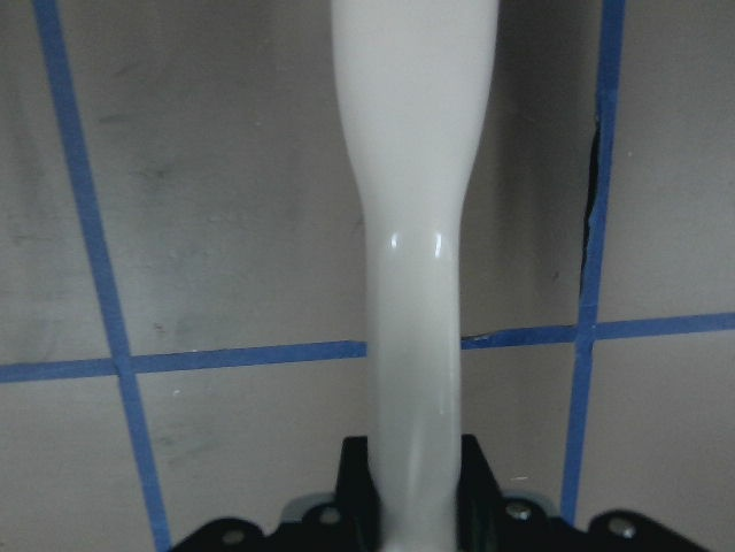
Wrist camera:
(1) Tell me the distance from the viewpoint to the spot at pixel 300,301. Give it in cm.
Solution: 26.4 centimeters
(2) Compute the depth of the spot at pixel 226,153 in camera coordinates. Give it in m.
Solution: 0.239 meters
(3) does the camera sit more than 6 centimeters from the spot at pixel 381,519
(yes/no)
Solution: Yes
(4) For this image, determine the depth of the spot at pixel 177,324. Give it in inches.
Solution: 10.4 inches
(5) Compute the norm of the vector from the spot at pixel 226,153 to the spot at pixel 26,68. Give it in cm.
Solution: 8.8 centimeters
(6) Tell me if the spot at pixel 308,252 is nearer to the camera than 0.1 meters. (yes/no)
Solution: No
